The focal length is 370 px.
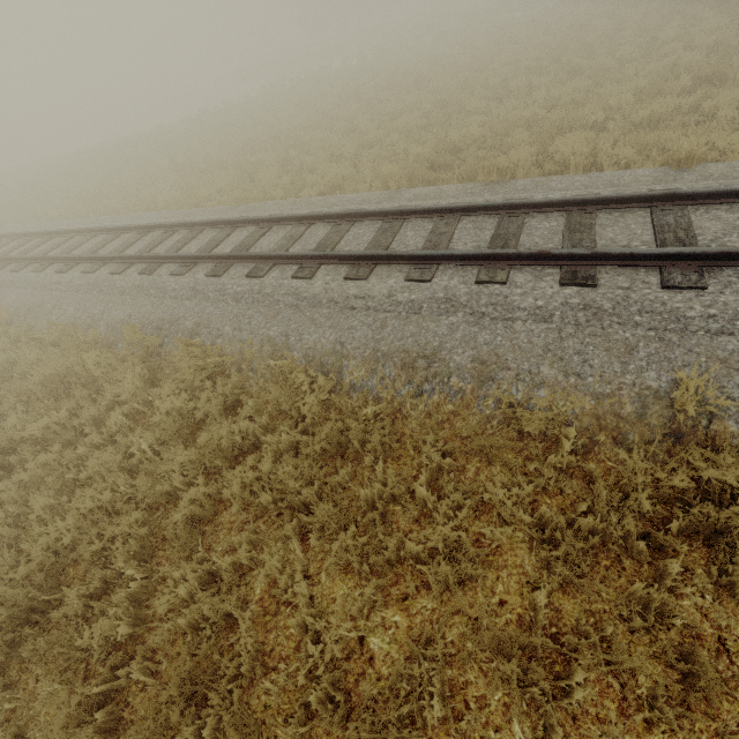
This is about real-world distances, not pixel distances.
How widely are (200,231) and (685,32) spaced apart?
1568 cm

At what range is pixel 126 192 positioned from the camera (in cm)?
1480

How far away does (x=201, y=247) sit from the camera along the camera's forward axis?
853 cm

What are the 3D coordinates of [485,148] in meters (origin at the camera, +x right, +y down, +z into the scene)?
(3.17, -6.05, 10.11)

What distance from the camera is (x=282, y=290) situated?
21.4 feet

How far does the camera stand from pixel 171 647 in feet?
12.0

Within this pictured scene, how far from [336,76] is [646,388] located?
1021 inches

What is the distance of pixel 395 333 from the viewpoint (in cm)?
521

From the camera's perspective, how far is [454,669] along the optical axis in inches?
119

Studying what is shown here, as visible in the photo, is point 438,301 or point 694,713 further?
point 438,301

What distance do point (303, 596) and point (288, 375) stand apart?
275 cm

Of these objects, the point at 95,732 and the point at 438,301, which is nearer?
the point at 95,732

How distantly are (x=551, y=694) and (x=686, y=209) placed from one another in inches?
242

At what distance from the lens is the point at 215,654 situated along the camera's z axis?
3311 mm

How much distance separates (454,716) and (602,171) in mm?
9319

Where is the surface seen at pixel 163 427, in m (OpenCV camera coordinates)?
(-3.01, 0.85, 5.40)

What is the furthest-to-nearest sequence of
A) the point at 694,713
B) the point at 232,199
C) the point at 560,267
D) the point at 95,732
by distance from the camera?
the point at 232,199 → the point at 560,267 → the point at 95,732 → the point at 694,713

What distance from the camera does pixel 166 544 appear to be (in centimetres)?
442

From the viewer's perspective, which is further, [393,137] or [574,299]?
[393,137]

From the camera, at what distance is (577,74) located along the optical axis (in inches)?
500

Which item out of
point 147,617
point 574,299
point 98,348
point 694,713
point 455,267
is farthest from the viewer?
point 98,348
